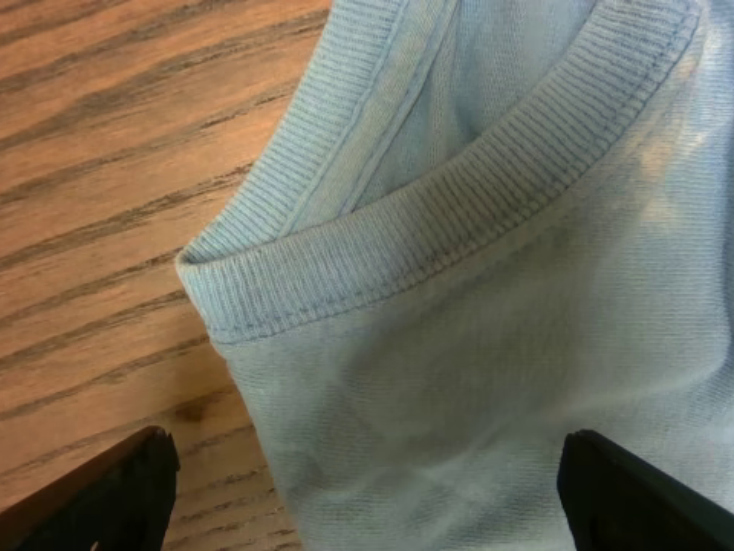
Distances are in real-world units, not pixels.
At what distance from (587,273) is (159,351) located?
9.0 centimetres

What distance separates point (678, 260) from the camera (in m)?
0.099

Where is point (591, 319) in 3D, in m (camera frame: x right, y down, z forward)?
(0.046, 0.009, 0.102)

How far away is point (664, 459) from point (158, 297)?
113mm

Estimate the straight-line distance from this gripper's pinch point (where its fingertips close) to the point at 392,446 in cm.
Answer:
1.4

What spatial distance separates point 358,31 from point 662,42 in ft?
0.180

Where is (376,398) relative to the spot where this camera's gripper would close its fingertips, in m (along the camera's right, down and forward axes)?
(0.002, -0.008, 0.011)

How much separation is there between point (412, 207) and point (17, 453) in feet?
0.335

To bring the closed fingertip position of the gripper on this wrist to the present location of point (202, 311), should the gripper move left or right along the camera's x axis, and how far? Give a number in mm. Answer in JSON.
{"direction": "left", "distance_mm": 34}

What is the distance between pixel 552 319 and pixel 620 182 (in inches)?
1.17

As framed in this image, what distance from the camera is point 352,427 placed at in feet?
0.350

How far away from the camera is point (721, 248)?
0.323 ft

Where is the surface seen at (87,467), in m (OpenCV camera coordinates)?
(-0.042, 0.029, 0.074)

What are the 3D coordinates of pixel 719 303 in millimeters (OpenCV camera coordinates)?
(72, 6, 100)

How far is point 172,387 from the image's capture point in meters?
0.106

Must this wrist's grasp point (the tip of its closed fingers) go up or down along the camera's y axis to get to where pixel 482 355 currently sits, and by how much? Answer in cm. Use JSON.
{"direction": "up", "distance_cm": 1.8}

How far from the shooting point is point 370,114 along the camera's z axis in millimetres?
96

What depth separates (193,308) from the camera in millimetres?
103

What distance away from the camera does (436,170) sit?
9.7 centimetres

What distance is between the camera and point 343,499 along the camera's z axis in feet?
0.359

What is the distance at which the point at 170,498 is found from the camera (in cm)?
9.4

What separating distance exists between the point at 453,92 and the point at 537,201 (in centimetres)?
2.7
